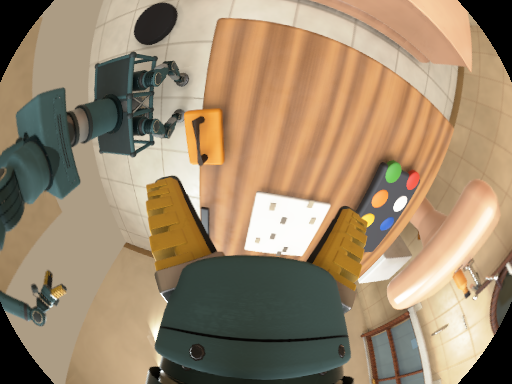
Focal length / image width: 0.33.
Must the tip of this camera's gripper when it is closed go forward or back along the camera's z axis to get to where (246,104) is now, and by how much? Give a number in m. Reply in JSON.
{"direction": "forward", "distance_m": 0.106}

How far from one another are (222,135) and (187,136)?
0.056m

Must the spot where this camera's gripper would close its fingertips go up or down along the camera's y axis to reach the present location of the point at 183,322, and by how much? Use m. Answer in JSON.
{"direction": "down", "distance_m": 0.020}

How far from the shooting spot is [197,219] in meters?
0.078

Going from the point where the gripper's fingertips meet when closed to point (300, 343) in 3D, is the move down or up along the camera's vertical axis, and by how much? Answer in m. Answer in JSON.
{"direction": "down", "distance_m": 0.020}

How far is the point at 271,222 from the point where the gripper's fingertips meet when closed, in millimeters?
224

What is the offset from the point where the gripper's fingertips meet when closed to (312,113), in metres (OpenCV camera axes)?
(0.083, -0.131, 0.108)

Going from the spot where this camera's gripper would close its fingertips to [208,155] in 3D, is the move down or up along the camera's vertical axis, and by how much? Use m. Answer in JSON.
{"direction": "up", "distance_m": 0.069}

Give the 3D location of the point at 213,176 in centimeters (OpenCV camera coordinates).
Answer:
(-7.6, -2.8, 29.2)

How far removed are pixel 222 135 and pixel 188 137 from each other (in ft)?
0.178

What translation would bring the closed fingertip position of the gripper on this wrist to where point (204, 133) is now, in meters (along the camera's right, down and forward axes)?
(-0.080, -0.099, 0.115)

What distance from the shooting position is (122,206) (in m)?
1.495

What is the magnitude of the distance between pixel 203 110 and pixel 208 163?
0.278 ft

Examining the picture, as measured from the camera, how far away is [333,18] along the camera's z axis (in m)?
0.569

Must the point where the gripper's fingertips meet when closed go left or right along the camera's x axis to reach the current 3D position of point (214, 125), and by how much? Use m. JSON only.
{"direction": "left", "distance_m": 0.063}

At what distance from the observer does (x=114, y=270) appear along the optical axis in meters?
1.473

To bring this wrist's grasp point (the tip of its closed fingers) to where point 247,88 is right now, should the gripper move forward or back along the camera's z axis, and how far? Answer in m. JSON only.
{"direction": "forward", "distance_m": 0.093}

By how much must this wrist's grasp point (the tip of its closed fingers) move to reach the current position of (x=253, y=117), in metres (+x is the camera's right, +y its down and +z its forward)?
(-0.007, -0.124, 0.117)

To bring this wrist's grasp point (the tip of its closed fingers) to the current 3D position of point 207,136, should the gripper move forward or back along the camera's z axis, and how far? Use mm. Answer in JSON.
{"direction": "forward", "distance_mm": 117}

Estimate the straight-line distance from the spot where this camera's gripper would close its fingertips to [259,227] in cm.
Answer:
23.4
